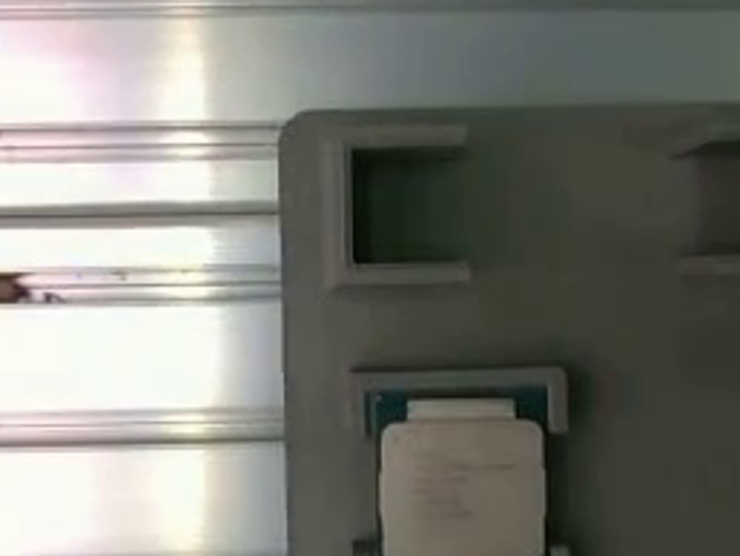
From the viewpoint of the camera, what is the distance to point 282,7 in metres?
0.315

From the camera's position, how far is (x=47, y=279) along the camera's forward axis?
31.8 cm

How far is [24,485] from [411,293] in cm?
12.0

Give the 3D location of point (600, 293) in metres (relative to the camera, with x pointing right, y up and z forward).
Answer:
(0.064, -0.004, 0.312)

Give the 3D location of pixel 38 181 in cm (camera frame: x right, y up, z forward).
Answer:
(-9.2, 2.7, 31.6)

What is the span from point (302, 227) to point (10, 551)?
0.122m

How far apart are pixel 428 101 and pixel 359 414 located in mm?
88

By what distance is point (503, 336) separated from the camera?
12.26 inches

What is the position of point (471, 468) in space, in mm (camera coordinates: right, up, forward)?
(27, -50, 298)

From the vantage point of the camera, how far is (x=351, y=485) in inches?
12.21

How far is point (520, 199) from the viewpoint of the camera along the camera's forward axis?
1.019 feet

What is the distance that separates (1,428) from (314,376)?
8.9 centimetres

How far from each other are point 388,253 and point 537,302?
0.043m

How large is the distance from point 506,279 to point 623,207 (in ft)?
0.125

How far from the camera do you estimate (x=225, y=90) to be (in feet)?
1.033

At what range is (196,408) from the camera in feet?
1.043

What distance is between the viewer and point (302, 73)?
315 mm

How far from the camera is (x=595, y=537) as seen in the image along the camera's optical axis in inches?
12.33
